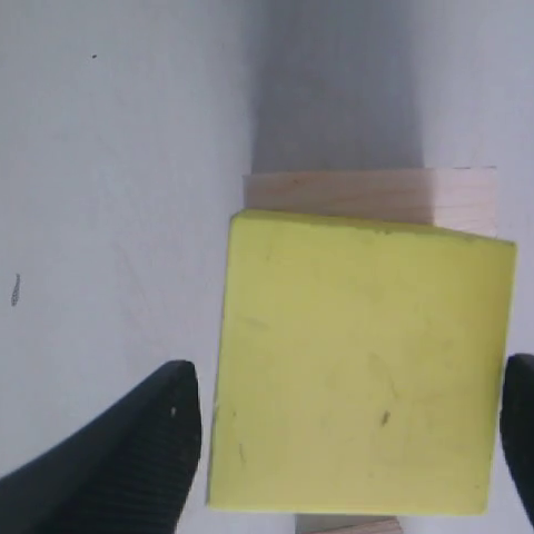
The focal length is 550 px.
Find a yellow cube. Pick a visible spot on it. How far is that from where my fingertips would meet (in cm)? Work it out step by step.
Where the fingertips would meet: pixel (351, 398), depth ≈ 12.0 cm
Yellow cube: pixel (364, 328), depth ≈ 11.2 cm
Ahead = object depth - fingertip depth = 11.2 - 12.0 = -0.8 cm
Right of the fingertips ≈ 0.3 cm
Down from the fingertips ≈ -1.7 cm
Straight-line distance = √(ahead² + right² + down²) = √((-0.8)² + 0.3² + (-1.7)²) = 1.9 cm
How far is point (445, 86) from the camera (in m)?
0.25
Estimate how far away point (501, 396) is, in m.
0.12
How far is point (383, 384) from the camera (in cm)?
11.3
